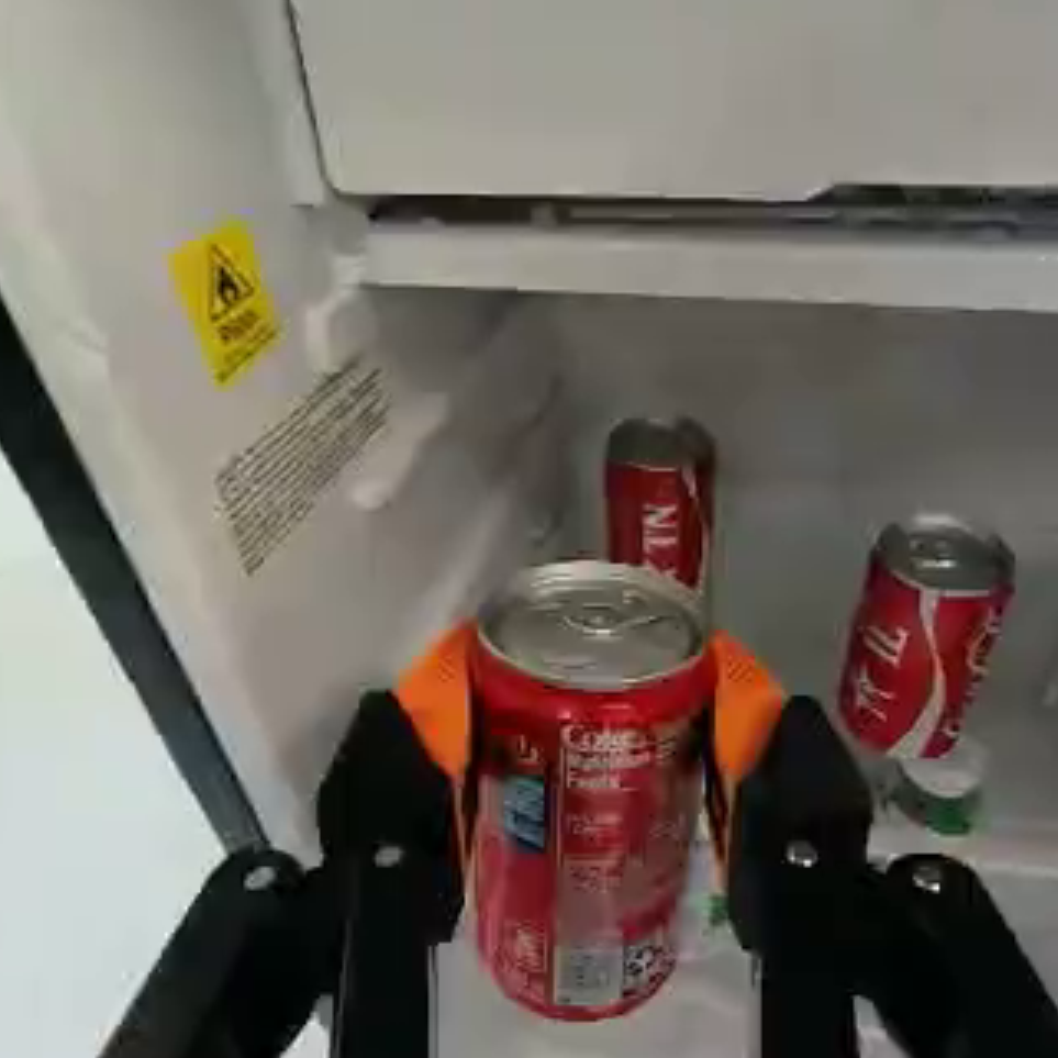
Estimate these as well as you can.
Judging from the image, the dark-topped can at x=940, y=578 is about 111 mm long.
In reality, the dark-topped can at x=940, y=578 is 57 mm wide.
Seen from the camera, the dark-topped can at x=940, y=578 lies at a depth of 329 mm.
